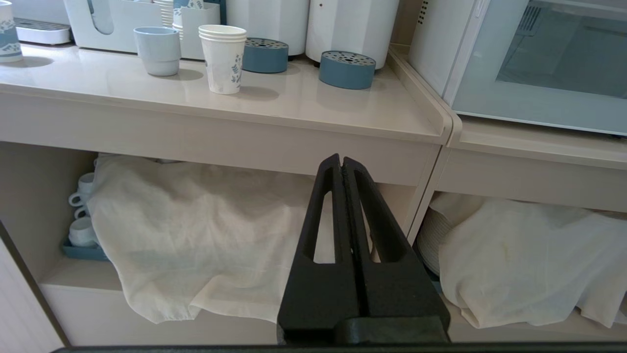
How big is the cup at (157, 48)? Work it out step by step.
True span ≈ 9.2 cm
Opposite edges: (155, 27), (161, 75)
Span in the image = √((161 - 155)² + (75 - 27)²) = 48 px
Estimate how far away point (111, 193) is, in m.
0.775
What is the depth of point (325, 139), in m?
0.520
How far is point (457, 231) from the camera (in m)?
0.759
